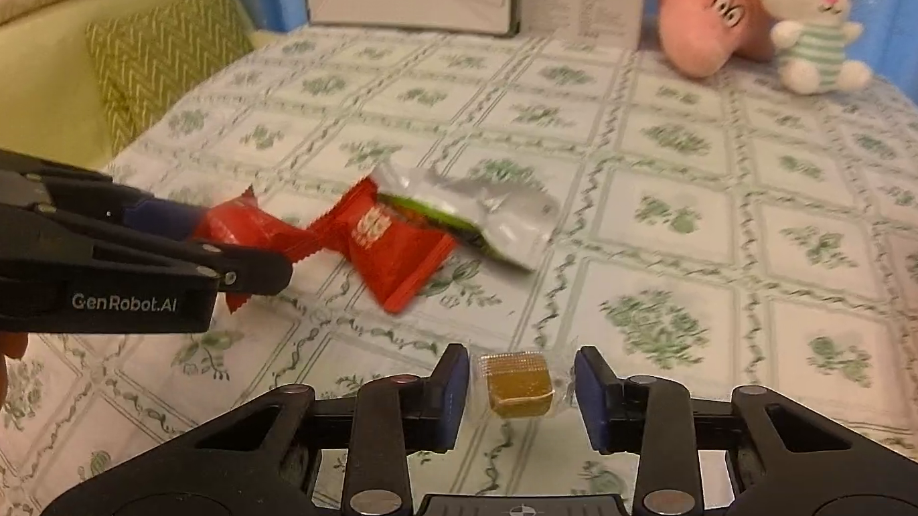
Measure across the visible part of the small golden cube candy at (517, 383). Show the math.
Physical span ≈ 1.9 cm
Edges: (510, 353), (526, 418)
Span in pixels = √((526 - 510)² + (418 - 353)²) = 67 px
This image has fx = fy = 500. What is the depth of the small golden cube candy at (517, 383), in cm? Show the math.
Depth = focal length · physical span / span in pixels = 500 · 1.9 / 67 = 14.2 cm
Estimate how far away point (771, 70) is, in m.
0.497
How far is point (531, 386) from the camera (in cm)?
13.5
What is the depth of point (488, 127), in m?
0.357
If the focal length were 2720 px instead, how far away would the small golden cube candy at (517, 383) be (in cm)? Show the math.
Depth = focal length · physical span / span in pixels = 2720 · 1.9 / 67 = 77.1 cm
